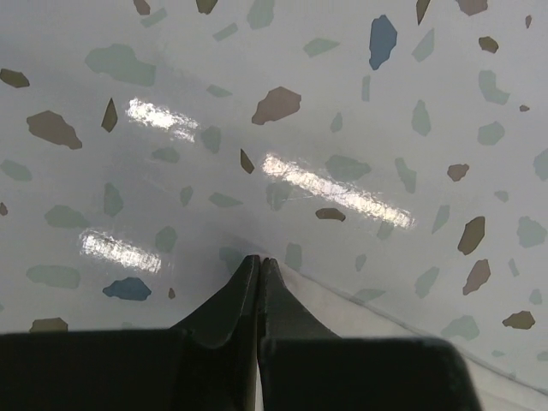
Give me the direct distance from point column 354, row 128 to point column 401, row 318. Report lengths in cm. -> Close to 9.7 cm.
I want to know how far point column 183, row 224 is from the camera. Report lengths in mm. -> I'd estimate 145 mm.
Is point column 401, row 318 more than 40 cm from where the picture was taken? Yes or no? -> No
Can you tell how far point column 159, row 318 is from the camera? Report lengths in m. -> Roughly 0.151 m.
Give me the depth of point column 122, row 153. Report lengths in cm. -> 13.6 cm or so.
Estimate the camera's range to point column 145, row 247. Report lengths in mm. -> About 144 mm.
